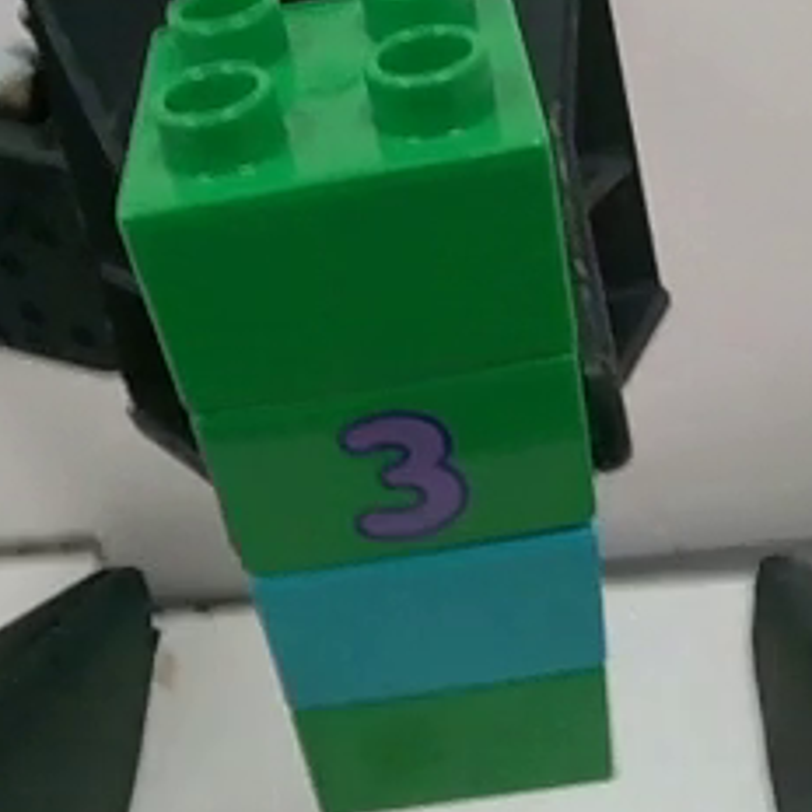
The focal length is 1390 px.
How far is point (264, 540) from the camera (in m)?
0.119
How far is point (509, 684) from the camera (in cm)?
13.3
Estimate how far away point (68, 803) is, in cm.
12.5
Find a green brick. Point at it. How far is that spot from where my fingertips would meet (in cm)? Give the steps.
Where the fingertips would meet: pixel (452, 591), depth ≈ 14.9 cm
Green brick: pixel (341, 218), depth ≈ 10.0 cm
Forward = object depth − fingertip depth = 10.0 − 14.9 = -4.9 cm
Right of the fingertips ≈ -0.6 cm
Down from the fingertips ≈ -3.3 cm
Straight-line distance = √(forward² + right² + down²) = √((-4.9)² + (-0.6)² + (-3.3)²) = 5.9 cm
